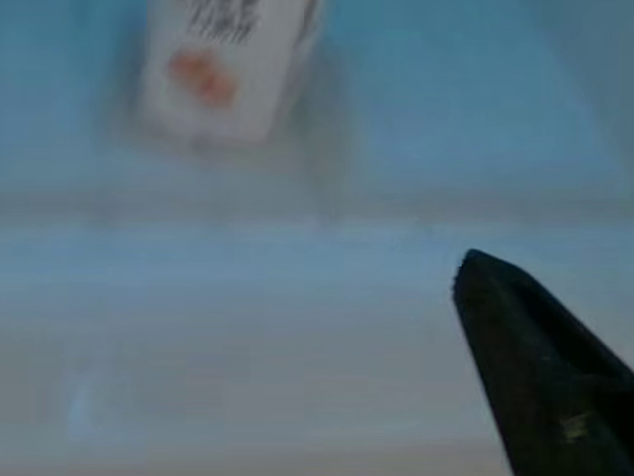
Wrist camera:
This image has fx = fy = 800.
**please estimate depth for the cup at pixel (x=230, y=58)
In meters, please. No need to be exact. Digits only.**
0.21

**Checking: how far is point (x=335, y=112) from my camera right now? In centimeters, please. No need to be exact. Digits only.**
26

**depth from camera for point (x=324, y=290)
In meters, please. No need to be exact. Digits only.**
0.22

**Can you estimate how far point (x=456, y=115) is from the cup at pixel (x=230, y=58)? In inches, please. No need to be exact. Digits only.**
4

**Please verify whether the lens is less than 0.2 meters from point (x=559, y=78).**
no

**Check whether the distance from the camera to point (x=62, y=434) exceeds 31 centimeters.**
no

